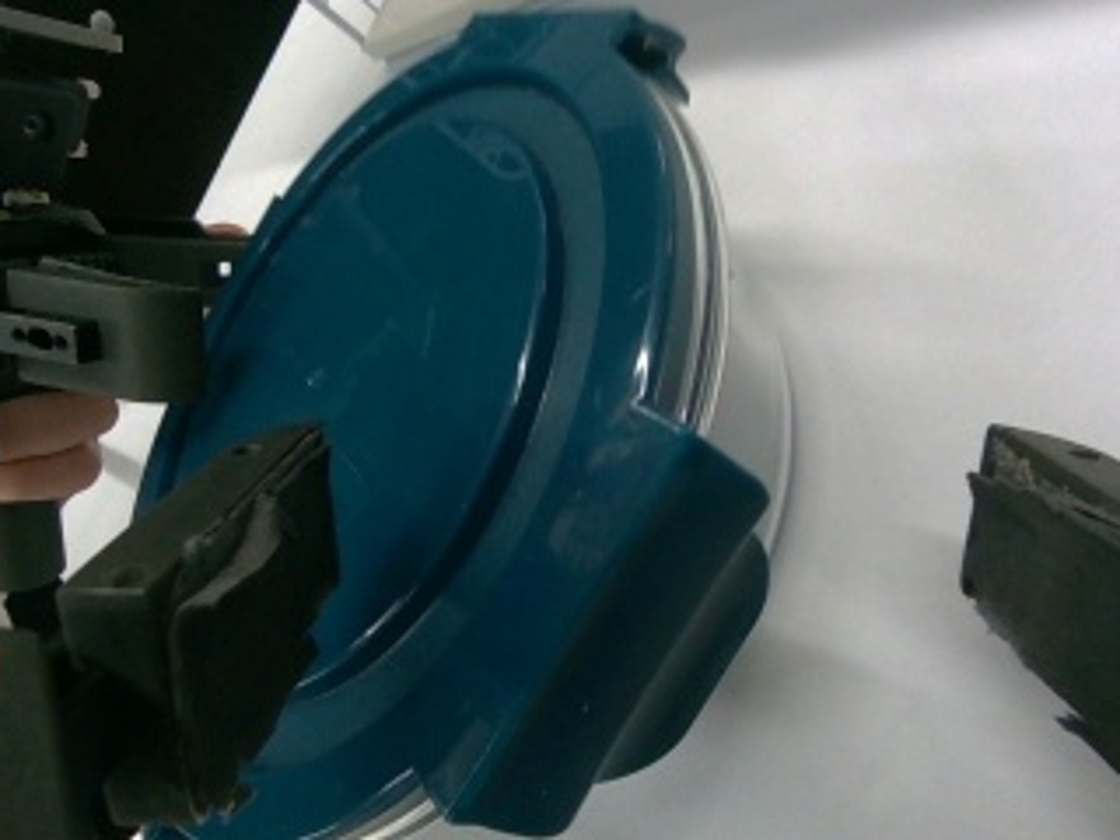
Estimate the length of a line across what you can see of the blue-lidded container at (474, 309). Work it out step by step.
Actual size ≈ 13.8 cm
Edges: (164, 432), (787, 417)
Size in pixels = sqrt((787 - 164)^2 + (432 - 417)^2) = 623 px
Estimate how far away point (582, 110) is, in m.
0.114
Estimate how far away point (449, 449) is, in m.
0.105
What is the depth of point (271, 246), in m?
0.175
